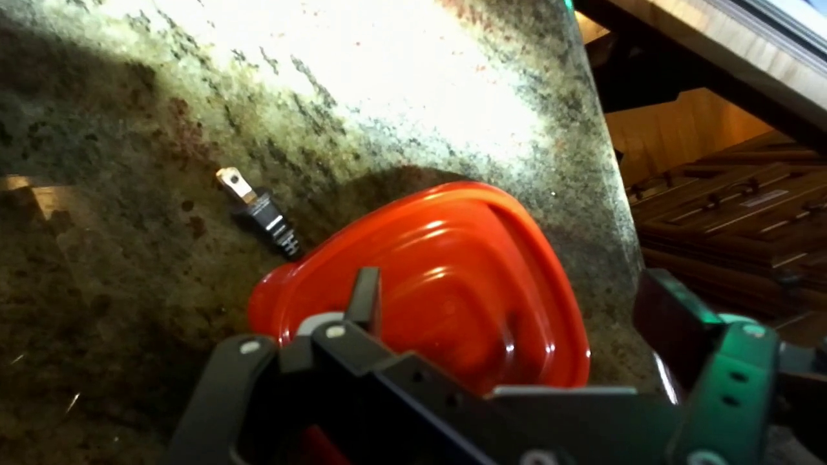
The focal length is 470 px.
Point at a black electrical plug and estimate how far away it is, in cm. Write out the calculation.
Location: (265, 213)
Edge pixels: (218, 170), (302, 254)
Size in pixels = sqrt((302 - 218)^2 + (254 - 170)^2) = 119 px
Physical size ≈ 5.4 cm
Distance = focal length * physical size / size in pixels = 470 * 5.4 / 119 = 21.3 cm
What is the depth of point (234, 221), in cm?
23.6
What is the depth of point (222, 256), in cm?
23.7
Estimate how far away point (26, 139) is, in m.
0.217
